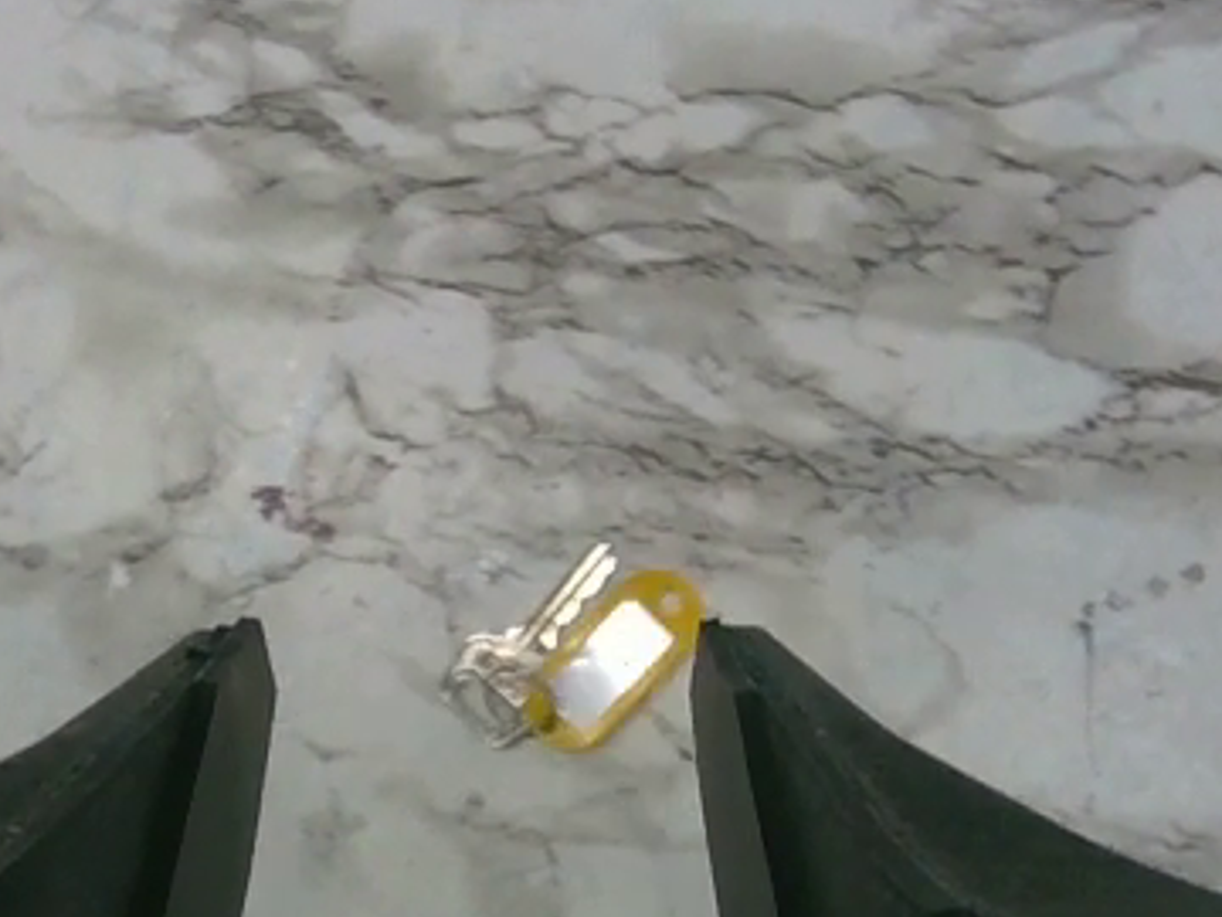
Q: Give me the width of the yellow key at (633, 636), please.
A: Approximately 1 inch
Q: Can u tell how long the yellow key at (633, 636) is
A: Approximately 2 inches
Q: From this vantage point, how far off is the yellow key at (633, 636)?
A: Approximately 12 inches
